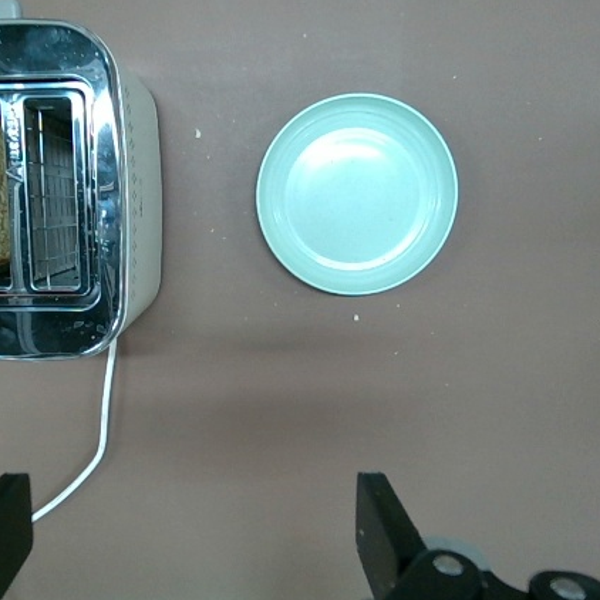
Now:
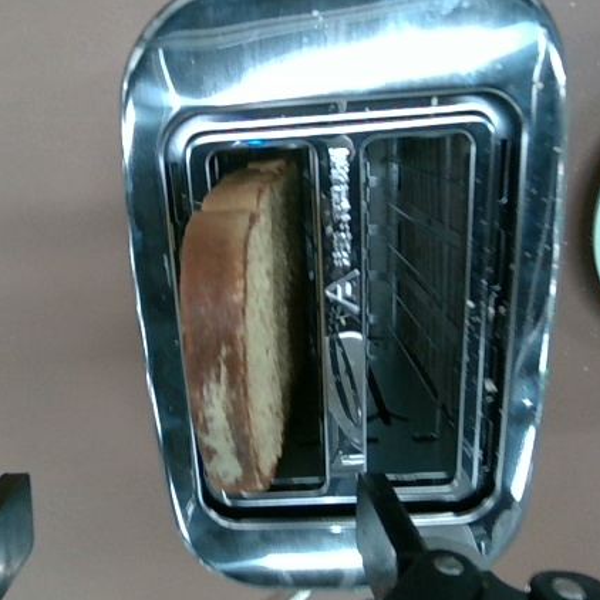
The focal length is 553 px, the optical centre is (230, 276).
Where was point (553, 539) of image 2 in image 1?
[267, 437]
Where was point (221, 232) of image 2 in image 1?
out of view
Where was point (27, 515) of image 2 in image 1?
on the gripper
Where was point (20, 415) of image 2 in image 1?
out of view
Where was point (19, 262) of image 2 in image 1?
out of view
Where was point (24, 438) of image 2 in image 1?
out of view
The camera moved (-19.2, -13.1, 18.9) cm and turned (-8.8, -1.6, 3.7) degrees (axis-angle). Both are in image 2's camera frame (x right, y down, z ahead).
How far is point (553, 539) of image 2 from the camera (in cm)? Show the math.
Same point in image 1: (267, 437)
Lens distortion: small
With the camera's turn undone = (267, 437) rotated by (8.8, 1.6, -3.7) degrees = (288, 345)
Disparity in x = 288 - 553 = -265 px
Pixels from centre = 288 - 230 = 58 px
Depth = (focal length * move right - pixels from centre * move ahead) / disparity = (553 * (-19.2) - 58 * 18.9) / (-265) = (-10617.6 - 1096.2) / (-265) = -11713.8 / (-265) = 44.2 cm
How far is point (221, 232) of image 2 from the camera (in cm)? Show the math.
Same point in image 1: out of view, so can't triangulate
Depth ≈ 16.0 cm
